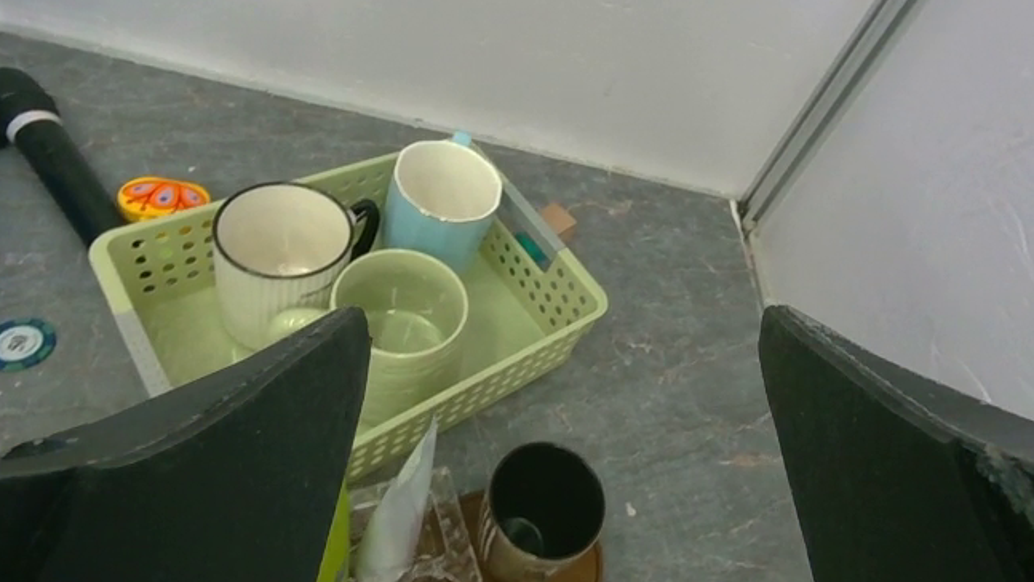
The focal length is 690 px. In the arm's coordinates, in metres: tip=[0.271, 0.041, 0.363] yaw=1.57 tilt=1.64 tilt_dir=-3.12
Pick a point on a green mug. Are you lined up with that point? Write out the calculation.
Green mug: pixel (400, 318)
Where the gripper would land, going straight down: below the image
Offset right in the image ≈ -0.038 m
Offset up in the image ≈ 0.225 m
Image right, in the arm's axes = (cos(yaw), sin(yaw)) = (cos(1.57), sin(1.57)) = (0.001, 1.000)
Image up, in the arm's axes = (-sin(yaw), cos(yaw)) = (-1.000, 0.001)
Move = offset right · image right + offset up · image up = -0.038 · (0.001, 1.000) + 0.225 · (-1.000, 0.001) = (-0.225, -0.038) m
Goal = tip + move = (0.271, 0.041) + (-0.225, -0.038) = (0.046, 0.003) m
Length of the move = √((-0.225)² + (-0.038)²) = 0.228 m
Lined up (within 0.02 m)? 0.228 ≥ 0.02, so no
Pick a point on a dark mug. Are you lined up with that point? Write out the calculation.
Dark mug: pixel (544, 502)
Where the gripper would land, going straight down: below the image
Offset right in the image ≈ 0.069 m
Offset up in the image ≈ 0.083 m
Image right, in the arm's axes = (cos(yaw), sin(yaw)) = (cos(1.57), sin(1.57)) = (0.001, 1.000)
Image up, in the arm's axes = (-sin(yaw), cos(yaw)) = (-1.000, 0.001)
Move = offset right · image right + offset up · image up = 0.069 · (0.001, 1.000) + 0.083 · (-1.000, 0.001) = (-0.083, 0.069) m
Goal = tip + move = (0.271, 0.041) + (-0.083, 0.069) = (0.188, 0.110) m
Length of the move = √((-0.083)² + 0.069²) = 0.108 m
Lined up (within 0.02 m)? 0.108 ≥ 0.02, so no
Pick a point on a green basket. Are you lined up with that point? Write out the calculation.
Green basket: pixel (576, 294)
Where the gripper would land, going straight down: below the image
Offset right in the image ≈ 0.090 m
Offset up in the image ≈ 0.249 m
Image right, in the arm's axes = (cos(yaw), sin(yaw)) = (cos(1.57), sin(1.57)) = (0.001, 1.000)
Image up, in the arm's axes = (-sin(yaw), cos(yaw)) = (-1.000, 0.001)
Move = offset right · image right + offset up · image up = 0.090 · (0.001, 1.000) + 0.249 · (-1.000, 0.001) = (-0.249, 0.090) m
Goal = tip + move = (0.271, 0.041) + (-0.249, 0.090) = (0.022, 0.131) m
Length of the move = √((-0.249)² + 0.090²) = 0.265 m
Lined up (within 0.02 m)? 0.265 ≥ 0.02, so no
